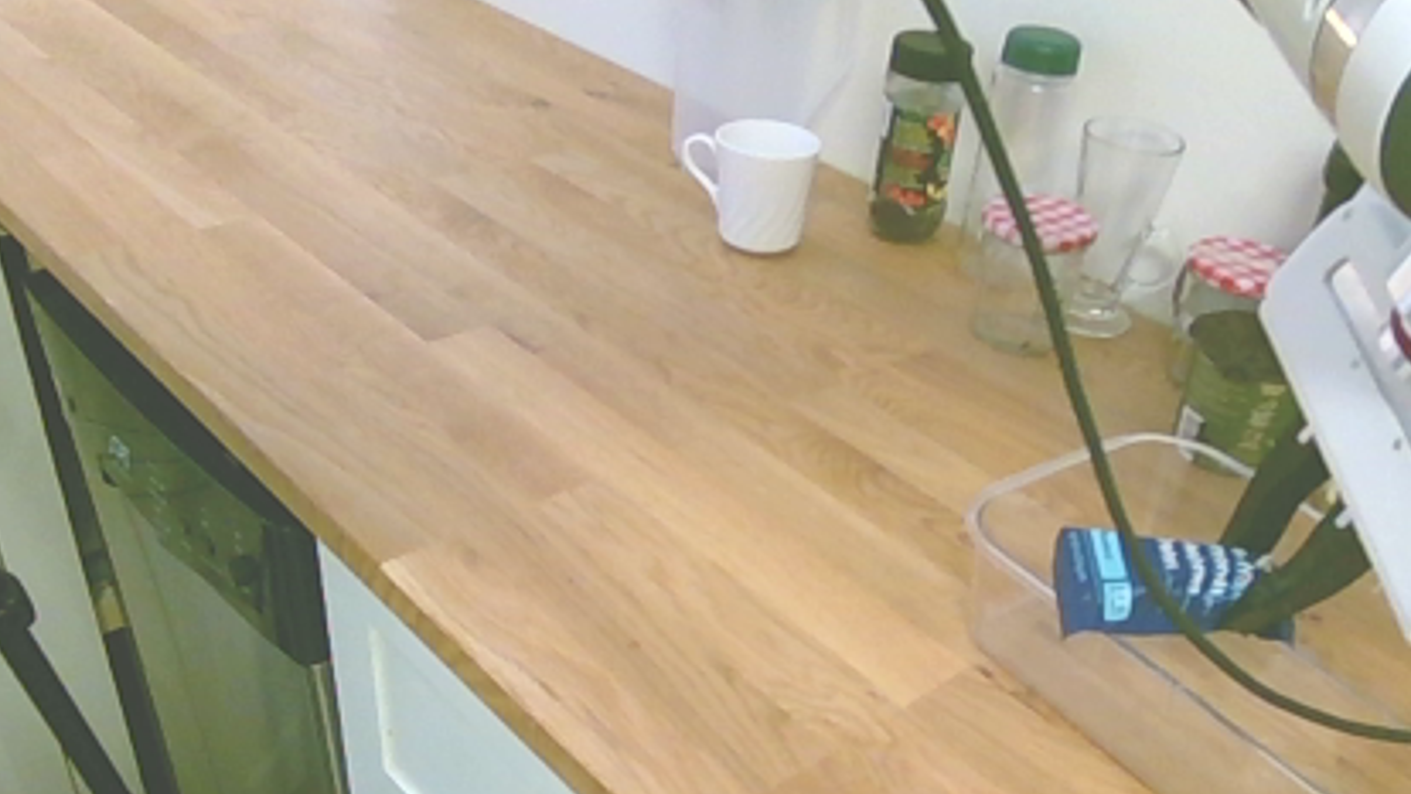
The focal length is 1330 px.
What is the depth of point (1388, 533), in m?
0.50
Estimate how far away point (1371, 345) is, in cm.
52.7
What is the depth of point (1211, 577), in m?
0.62
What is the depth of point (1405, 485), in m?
0.49
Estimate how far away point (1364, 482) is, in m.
0.52
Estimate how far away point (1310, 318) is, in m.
0.56
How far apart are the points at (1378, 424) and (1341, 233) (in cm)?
9.2
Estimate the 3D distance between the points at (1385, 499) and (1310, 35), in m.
0.18
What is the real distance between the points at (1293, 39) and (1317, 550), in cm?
21.6
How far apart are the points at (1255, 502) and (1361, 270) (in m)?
0.11
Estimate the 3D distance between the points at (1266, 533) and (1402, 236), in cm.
13.8
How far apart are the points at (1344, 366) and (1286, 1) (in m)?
0.17
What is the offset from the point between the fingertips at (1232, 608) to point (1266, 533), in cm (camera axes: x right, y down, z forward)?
0.7, -3.4, -2.3
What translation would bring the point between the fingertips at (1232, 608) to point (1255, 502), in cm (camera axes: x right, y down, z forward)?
0.2, -4.8, -2.4
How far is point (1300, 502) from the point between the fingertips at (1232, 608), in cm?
6.3
